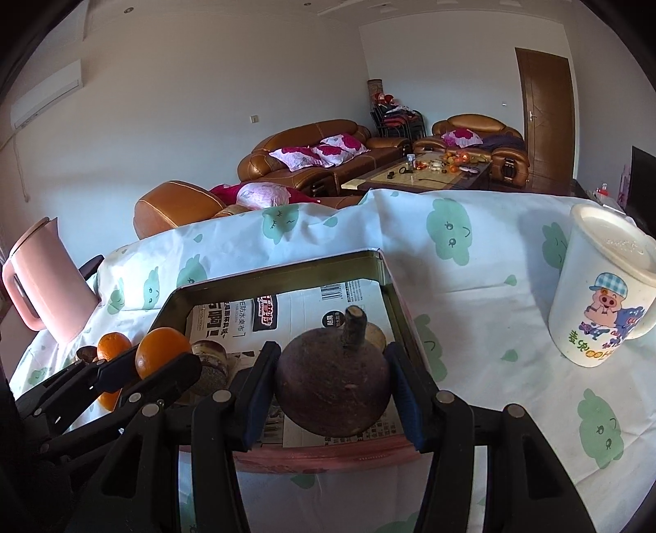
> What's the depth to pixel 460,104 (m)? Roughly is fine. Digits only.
2.78
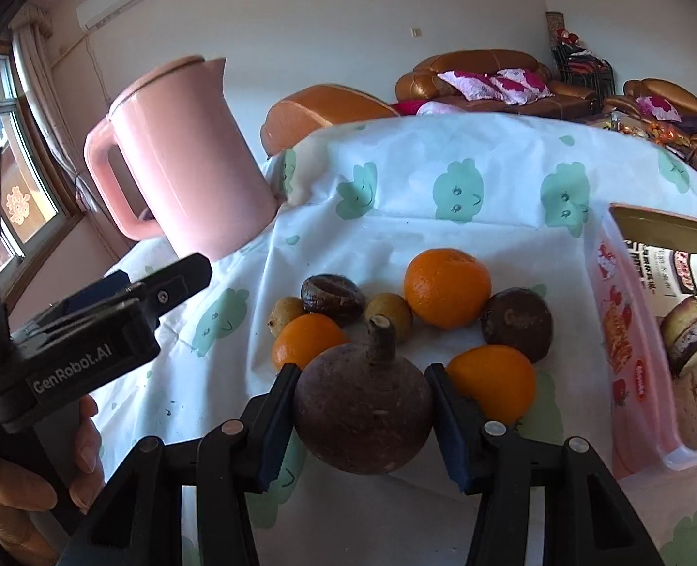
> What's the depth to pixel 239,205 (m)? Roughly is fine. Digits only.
0.29
